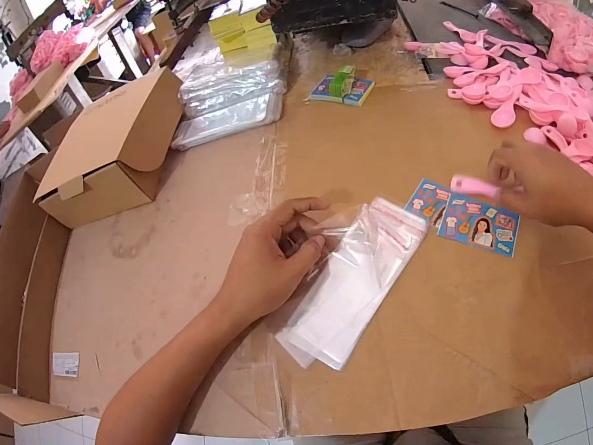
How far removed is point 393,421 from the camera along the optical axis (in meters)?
0.272

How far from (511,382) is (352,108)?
43.6 cm

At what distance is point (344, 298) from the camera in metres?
0.340

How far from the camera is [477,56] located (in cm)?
45.6

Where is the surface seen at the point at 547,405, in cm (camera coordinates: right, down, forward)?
(85.9, 67.8, 80.9)

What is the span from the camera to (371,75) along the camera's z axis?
0.532 m

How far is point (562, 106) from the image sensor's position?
13.80 inches

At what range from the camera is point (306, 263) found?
32.8 cm

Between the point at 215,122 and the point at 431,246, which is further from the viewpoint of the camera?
the point at 215,122

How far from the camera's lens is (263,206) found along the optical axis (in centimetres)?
43.3

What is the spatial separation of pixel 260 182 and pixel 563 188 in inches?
14.37

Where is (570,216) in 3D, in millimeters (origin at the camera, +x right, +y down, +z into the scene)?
(240, -9, 224)

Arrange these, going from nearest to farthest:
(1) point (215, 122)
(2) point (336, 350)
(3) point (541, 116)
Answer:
1. (2) point (336, 350)
2. (3) point (541, 116)
3. (1) point (215, 122)

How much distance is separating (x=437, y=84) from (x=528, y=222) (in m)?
0.284

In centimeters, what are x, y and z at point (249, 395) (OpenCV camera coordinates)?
(-6.0, 17.8, 31.9)

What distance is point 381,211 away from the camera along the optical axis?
374 mm

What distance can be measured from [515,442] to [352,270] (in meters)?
0.430

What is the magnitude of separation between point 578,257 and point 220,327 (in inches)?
15.62

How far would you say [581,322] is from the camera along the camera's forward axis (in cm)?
24.5

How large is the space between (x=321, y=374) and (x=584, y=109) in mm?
522

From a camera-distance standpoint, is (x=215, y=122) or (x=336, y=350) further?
(x=215, y=122)

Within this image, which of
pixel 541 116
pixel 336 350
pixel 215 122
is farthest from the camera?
pixel 215 122
